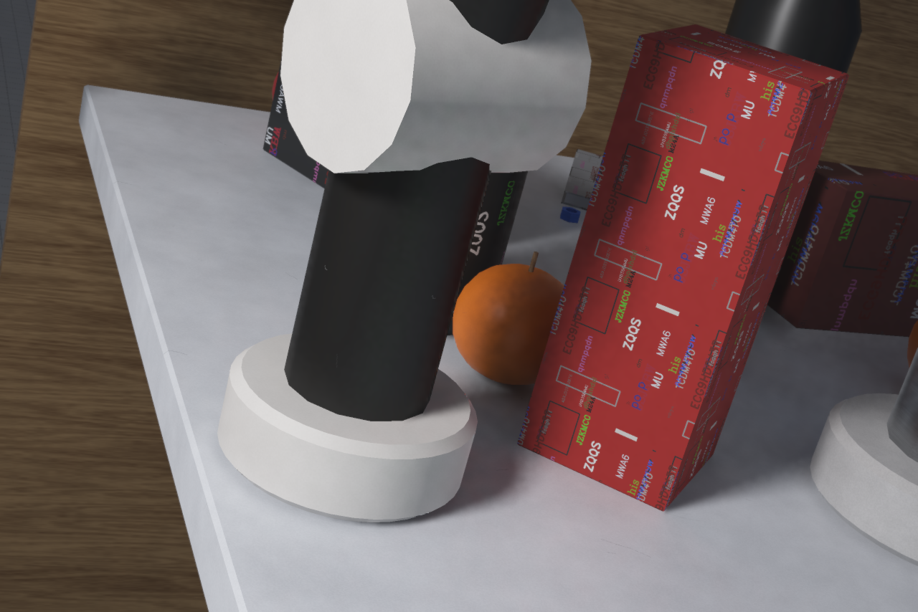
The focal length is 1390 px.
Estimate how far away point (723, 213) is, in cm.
56.5
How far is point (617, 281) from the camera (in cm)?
59.2
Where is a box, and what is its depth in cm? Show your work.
Location: (678, 257)
Edges: (592, 478), (749, 42)
Span in the image = sqrt((749 - 592)^2 + (478 - 42)^2) = 463 px
Actual span ≈ 20.3 cm
Depth = focal length * actual span / span in the image = 1390 * 20.3 / 463 = 60.9 cm
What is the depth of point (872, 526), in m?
0.627
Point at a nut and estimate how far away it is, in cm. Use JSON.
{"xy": [570, 214], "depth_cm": 96.5}
